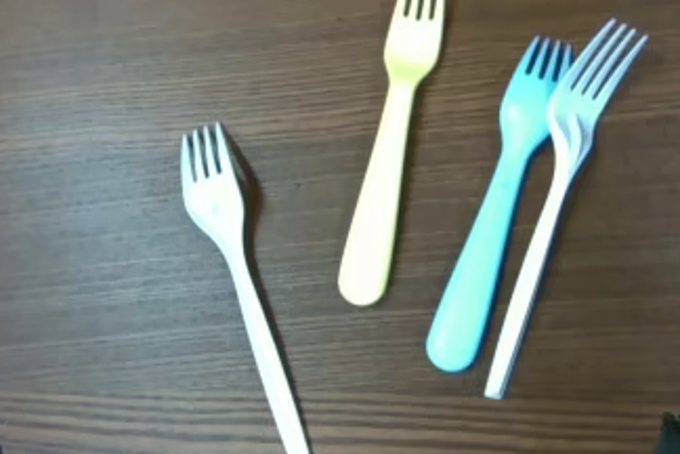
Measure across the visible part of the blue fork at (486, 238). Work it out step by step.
Real size ≈ 15.9 cm
Edge pixels: (445, 370), (550, 40)
Size in pixels = √((550 - 445)² + (370 - 40)²) = 346 px
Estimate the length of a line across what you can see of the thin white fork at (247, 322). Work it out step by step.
Real size ≈ 14.9 cm
Edge pixels: (194, 130), (277, 430)
Size in pixels = √((277 - 194)² + (430 - 130)²) = 311 px
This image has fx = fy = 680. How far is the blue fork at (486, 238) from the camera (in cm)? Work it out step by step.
Distance = focal length × real size / size in pixels = 680 × 15.9 / 346 = 31.2 cm
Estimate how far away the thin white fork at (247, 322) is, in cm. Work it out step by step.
Distance = focal length × real size / size in pixels = 680 × 14.9 / 311 = 32.6 cm
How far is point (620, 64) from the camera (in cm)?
30.3
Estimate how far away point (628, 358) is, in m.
0.292
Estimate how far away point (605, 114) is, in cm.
30.8
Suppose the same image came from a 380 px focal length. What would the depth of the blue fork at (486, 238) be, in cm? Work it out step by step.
Distance = focal length × real size / size in pixels = 380 × 15.9 / 346 = 17.5 cm
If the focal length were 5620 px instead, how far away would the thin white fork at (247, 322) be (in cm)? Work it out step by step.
Distance = focal length × real size / size in pixels = 5620 × 14.9 / 311 = 269.3 cm
